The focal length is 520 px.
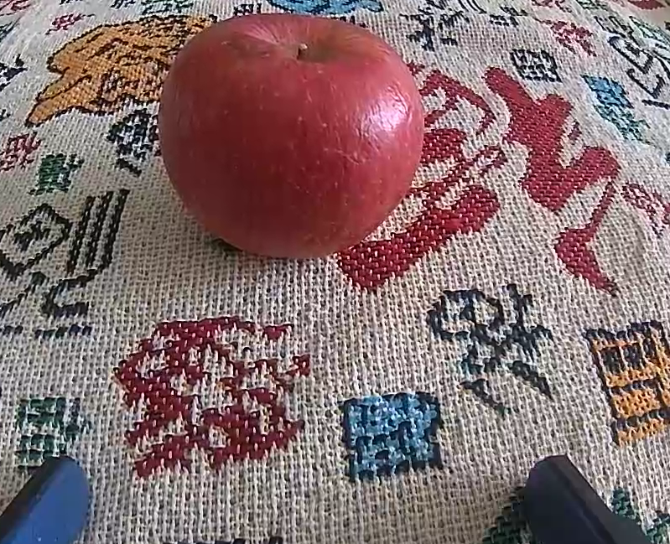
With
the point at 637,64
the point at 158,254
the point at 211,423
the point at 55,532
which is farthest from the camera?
the point at 637,64

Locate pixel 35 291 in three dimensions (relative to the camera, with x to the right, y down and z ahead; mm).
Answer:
(-88, 4, 134)

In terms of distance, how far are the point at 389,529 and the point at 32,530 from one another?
7.3 centimetres

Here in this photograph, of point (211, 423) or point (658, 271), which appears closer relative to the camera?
point (211, 423)

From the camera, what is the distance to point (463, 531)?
3.98 inches

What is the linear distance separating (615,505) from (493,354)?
5.1 centimetres

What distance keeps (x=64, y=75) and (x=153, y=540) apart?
206mm

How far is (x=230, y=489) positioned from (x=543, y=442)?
7.5cm

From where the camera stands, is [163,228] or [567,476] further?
[163,228]

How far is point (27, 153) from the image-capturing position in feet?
0.565

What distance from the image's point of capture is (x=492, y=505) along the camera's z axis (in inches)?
4.13

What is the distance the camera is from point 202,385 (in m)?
0.119

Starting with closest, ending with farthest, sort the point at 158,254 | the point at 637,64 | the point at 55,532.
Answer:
the point at 55,532 → the point at 158,254 → the point at 637,64

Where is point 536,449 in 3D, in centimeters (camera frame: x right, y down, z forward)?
(4.9, 4.2, 11.3)

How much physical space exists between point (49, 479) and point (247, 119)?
8.5 cm

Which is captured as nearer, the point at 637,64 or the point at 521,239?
the point at 521,239

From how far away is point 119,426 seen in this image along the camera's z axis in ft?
0.367

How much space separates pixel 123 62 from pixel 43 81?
4.2 centimetres

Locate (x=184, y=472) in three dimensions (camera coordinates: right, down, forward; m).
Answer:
(-0.034, 0.045, 0.107)

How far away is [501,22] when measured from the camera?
24.1 cm

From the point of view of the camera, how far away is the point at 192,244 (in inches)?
5.74

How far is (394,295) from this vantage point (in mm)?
138

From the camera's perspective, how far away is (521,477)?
10.9cm
